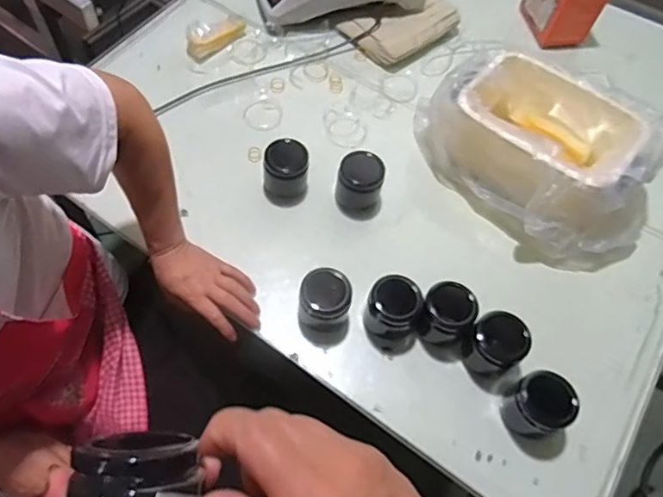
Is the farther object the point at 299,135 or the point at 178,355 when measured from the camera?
the point at 299,135

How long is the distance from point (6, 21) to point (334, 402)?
1901mm

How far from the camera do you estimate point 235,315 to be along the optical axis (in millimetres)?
730

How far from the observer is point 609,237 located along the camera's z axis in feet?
2.62

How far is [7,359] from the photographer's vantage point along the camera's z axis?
532 millimetres

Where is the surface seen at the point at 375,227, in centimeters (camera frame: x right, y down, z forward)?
(6.4, -3.2, 83.7)

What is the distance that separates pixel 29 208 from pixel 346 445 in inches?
19.27

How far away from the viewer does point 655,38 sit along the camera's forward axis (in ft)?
3.29

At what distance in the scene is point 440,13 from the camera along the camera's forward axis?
1.04m

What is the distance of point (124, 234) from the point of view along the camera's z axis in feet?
2.65

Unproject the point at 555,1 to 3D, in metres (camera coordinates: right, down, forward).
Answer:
(0.387, -0.433, 0.977)

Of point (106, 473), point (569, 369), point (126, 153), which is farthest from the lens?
point (569, 369)

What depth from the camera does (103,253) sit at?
769 millimetres

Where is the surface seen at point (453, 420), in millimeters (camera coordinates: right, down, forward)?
(148, 213, 712)

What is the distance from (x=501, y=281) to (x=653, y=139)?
26.9cm

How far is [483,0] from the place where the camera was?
1.09m

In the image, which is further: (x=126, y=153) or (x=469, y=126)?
(x=469, y=126)

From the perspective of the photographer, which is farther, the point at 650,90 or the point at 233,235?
the point at 650,90

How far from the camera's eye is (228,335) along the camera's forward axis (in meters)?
0.73

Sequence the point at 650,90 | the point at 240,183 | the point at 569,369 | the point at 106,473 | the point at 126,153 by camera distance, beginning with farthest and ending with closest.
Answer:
the point at 650,90, the point at 240,183, the point at 569,369, the point at 126,153, the point at 106,473

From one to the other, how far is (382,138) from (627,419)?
1.700 ft

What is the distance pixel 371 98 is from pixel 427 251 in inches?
11.98

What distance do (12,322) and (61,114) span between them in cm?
21.2
